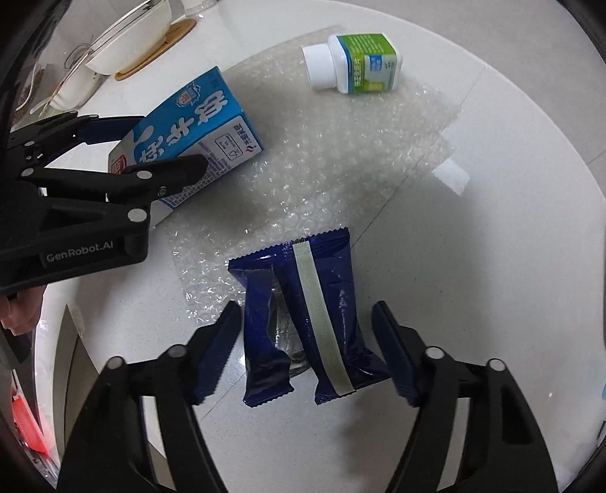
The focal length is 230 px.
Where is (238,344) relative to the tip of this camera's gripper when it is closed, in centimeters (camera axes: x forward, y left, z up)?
(0.0, 4.4, -2.2)

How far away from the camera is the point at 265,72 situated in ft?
0.562

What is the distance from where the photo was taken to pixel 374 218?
0.135 meters

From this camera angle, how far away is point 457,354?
0.113 m

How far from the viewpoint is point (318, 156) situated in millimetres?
146

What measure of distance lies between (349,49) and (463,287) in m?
0.170

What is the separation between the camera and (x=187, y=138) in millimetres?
107

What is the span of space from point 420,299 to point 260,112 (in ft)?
0.575

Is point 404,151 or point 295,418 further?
point 404,151

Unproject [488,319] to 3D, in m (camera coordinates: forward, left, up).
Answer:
(0.114, -0.118, -0.047)

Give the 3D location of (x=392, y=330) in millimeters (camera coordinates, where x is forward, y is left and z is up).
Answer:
(88, -35, -34)

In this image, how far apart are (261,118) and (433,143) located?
0.131 meters

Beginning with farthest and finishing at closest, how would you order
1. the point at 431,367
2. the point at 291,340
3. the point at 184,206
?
the point at 184,206, the point at 291,340, the point at 431,367

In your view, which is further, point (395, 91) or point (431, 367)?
point (395, 91)

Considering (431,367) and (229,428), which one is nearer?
(431,367)

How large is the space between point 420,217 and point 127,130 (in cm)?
21.2

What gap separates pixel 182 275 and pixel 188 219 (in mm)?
39

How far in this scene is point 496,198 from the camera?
12.8 centimetres

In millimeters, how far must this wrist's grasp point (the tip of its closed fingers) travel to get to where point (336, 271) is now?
31

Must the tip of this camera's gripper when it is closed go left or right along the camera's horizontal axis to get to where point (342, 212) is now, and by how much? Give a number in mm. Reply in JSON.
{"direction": "right", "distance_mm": 19}

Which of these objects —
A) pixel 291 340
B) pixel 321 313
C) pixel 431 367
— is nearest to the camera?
pixel 431 367

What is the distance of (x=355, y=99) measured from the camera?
15.3 centimetres

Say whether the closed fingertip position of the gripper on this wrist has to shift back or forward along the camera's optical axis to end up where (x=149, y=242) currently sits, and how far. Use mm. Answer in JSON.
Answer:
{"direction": "forward", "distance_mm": 21}

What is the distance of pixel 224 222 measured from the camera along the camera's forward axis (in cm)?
14.5

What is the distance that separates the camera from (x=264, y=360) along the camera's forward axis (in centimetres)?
8.8

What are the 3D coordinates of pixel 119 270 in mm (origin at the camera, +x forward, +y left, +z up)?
(149, 161, -20)

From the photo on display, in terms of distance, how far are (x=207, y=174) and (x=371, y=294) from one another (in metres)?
0.125
